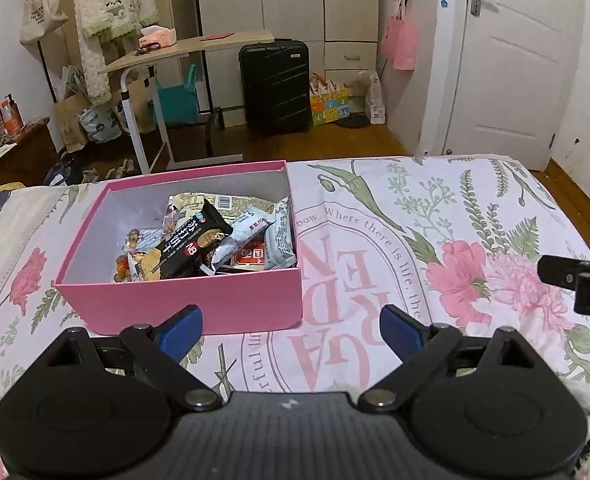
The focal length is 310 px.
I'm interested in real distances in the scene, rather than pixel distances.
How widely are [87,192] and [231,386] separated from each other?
0.590 metres

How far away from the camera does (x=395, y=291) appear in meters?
0.378

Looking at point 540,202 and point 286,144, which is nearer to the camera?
point 540,202

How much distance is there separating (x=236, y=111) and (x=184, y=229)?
62.47 inches

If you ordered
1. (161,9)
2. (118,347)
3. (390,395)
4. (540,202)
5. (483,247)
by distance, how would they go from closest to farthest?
(390,395), (118,347), (483,247), (540,202), (161,9)

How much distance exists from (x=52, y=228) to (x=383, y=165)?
0.739m

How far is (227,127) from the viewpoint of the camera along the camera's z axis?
1784 mm

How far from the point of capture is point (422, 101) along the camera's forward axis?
4.136 feet

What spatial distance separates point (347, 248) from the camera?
44.2 cm

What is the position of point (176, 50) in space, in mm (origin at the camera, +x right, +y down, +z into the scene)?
(-377, -608, 789)

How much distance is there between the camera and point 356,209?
50.1 centimetres

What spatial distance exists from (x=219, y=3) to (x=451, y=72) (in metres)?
1.228

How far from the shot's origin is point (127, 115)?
877mm

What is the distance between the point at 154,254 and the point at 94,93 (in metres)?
1.256

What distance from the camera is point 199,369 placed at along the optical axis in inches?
12.31

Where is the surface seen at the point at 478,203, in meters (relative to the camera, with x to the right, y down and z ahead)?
(0.351, -0.069, 0.504)

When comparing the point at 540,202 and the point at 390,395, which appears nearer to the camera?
the point at 390,395

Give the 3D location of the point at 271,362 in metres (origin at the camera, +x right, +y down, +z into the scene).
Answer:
(-0.025, 0.135, 0.320)

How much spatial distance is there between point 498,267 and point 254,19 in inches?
65.37

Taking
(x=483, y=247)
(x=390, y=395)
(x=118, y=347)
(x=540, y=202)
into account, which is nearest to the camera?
(x=390, y=395)

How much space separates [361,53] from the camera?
1595 mm

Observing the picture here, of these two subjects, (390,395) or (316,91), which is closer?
(390,395)

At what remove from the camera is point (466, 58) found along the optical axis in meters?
1.048
